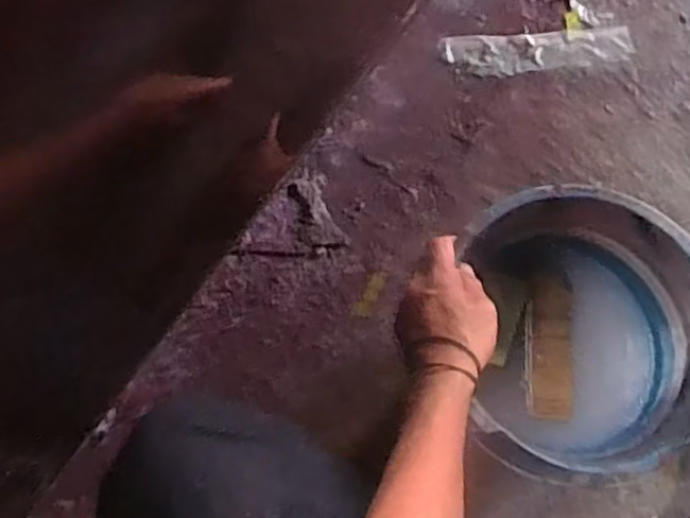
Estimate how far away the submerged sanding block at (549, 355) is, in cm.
76.4
